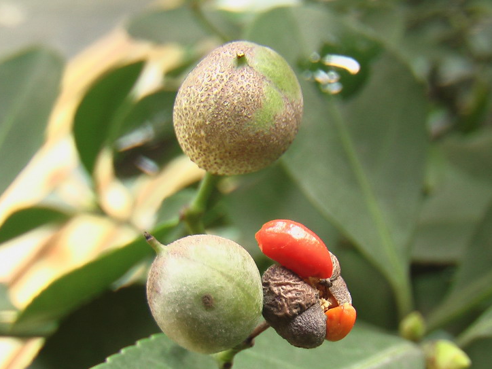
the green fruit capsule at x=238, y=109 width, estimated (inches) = 0.4
